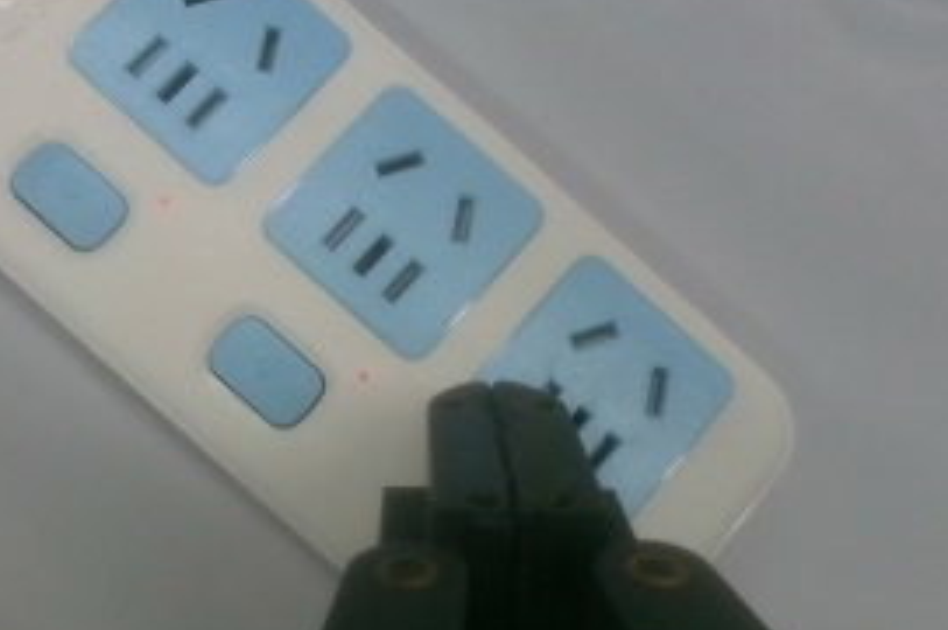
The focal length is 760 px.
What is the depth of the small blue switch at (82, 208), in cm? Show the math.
Physical span ≈ 1.8 cm
Opposite edges: (29, 155), (111, 237)
Span in the image = √((111 - 29)² + (237 - 155)²) = 116 px
Distance = focal length · physical span / span in the image = 760 · 1.8 / 116 = 11.8 cm
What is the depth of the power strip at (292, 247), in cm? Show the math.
Physical span ≈ 6.8 cm
Opposite edges: (156, 402), (437, 85)
Span in the image = √((437 - 156)² + (402 - 85)²) = 424 px
Distance = focal length · physical span / span in the image = 760 · 6.8 / 424 = 12.2 cm
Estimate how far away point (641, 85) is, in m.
0.159
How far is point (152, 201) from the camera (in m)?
0.119
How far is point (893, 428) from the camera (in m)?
0.158
